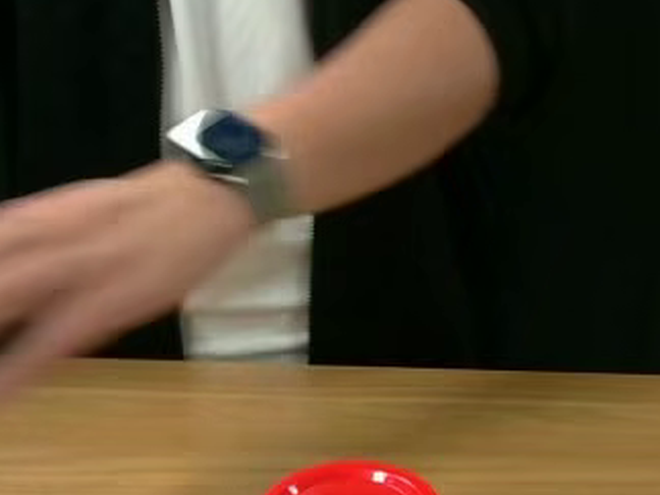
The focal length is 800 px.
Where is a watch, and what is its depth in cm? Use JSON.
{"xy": [221, 143], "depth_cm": 39.0}
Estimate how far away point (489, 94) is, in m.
0.495
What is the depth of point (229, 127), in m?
0.397
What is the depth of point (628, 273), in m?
0.860
